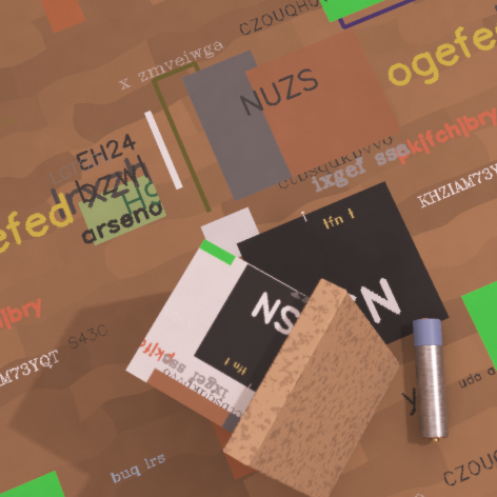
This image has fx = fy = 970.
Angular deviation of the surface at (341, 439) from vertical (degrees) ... 19
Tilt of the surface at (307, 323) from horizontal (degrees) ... 19
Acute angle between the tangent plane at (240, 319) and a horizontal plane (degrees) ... 0
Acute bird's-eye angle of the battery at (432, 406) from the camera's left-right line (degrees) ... 89
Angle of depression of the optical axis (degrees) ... 78
